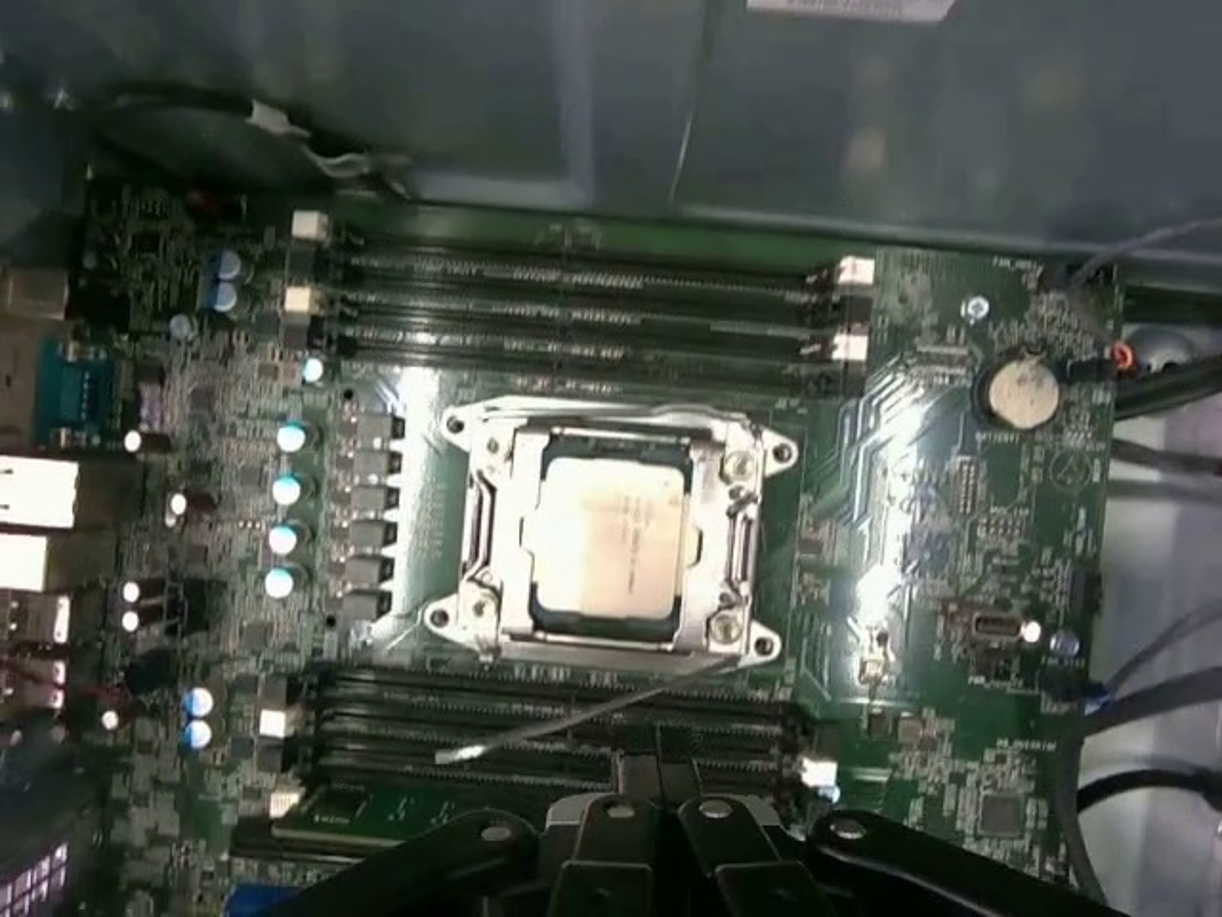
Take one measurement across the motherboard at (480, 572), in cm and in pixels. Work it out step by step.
Physical size ≈ 29.2 cm
Opposite edges: (111, 547), (1094, 614)
Size in the image = sqrt((1094 - 111)^2 + (614 - 547)^2) = 985 px
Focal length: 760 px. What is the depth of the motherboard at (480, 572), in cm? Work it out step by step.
Distance from the camera = focal length * physical size / size in the image = 760 * 29.2 / 985 = 22.5 cm
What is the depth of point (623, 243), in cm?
22.1
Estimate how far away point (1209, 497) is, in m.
0.237
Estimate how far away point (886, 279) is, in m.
0.222
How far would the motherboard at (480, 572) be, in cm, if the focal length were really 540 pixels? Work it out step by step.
Distance from the camera = focal length * physical size / size in the image = 540 * 29.2 / 985 = 16.0 cm
